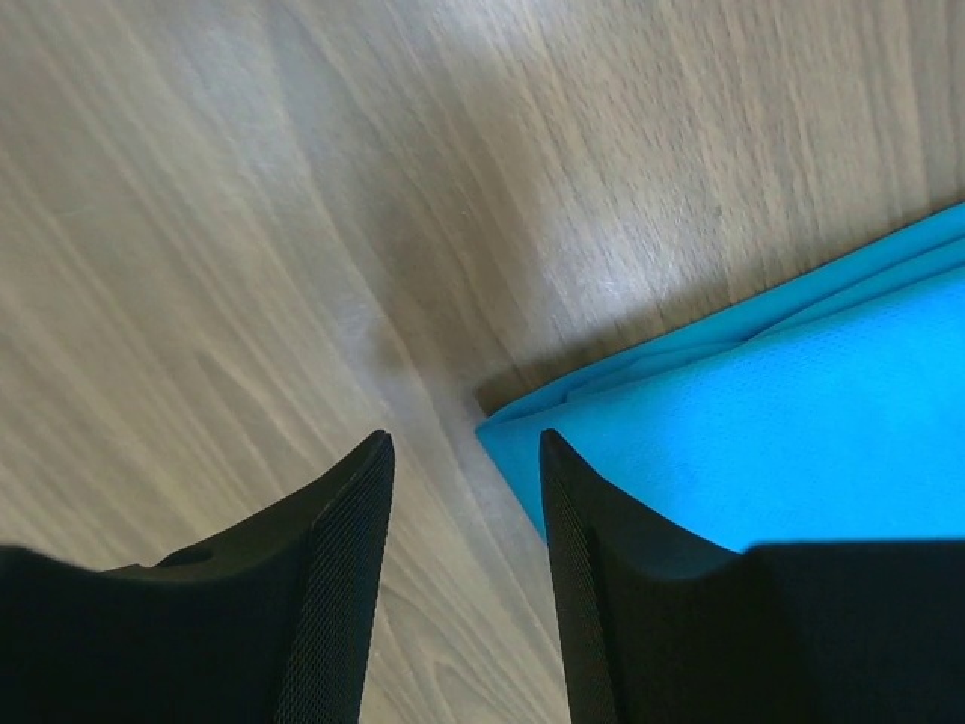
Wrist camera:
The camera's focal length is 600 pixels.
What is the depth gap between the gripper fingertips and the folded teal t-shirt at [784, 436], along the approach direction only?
0.9 cm
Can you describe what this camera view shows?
A piece of folded bright blue fabric lies on a wood-grain surface, running off the right side of the view. Two black gripper fingers reach in from the bottom, near one corner of the fabric.
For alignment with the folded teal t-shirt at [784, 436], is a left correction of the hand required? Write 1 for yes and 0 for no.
0
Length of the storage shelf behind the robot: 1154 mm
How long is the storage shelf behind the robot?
1154 mm.
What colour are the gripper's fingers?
Black.
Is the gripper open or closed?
It's open.
